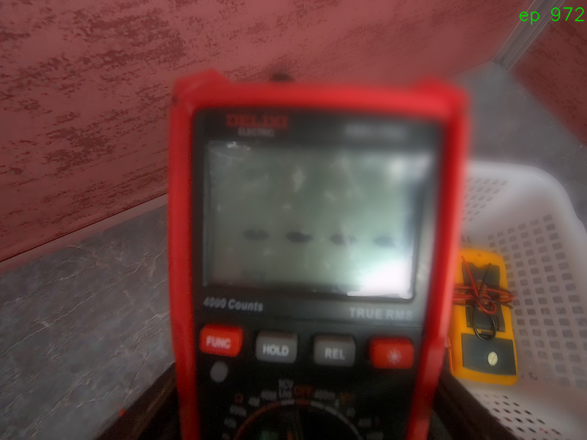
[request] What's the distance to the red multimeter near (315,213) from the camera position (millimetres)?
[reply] 64mm.
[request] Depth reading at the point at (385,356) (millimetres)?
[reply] Maybe 63mm.
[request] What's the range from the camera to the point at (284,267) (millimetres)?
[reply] Roughly 66mm from the viewpoint.
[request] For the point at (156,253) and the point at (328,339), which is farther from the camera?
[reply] The point at (156,253), it's more distant.
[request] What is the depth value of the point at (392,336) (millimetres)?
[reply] Approximately 64mm.
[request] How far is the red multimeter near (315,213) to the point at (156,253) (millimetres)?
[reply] It comes to 362mm.
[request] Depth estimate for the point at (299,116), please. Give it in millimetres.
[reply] Depth: 62mm.
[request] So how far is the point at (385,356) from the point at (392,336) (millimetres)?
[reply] Estimated: 5mm.
